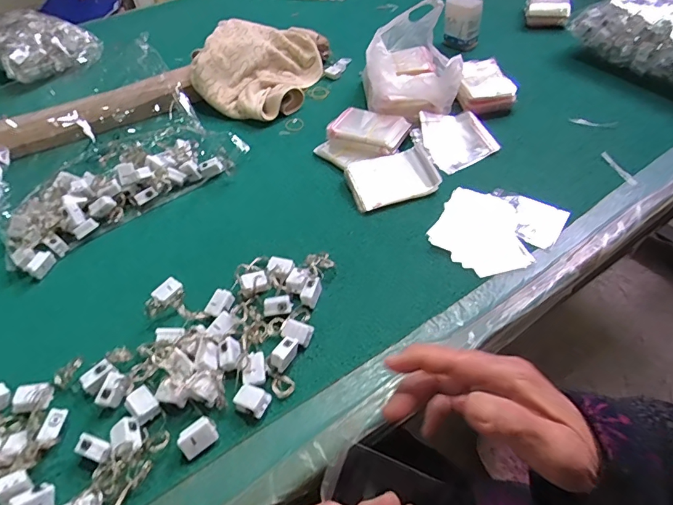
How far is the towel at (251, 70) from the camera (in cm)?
76.1
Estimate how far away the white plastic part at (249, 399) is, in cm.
37.2
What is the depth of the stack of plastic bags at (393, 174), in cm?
56.1
